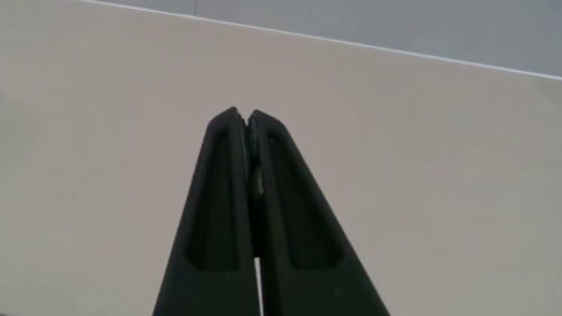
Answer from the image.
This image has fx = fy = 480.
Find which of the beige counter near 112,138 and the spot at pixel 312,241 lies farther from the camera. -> the beige counter near 112,138
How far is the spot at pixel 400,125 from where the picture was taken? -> ~56.3 cm
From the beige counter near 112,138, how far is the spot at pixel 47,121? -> ~7.5 cm
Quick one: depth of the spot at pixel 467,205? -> ~48.4 cm
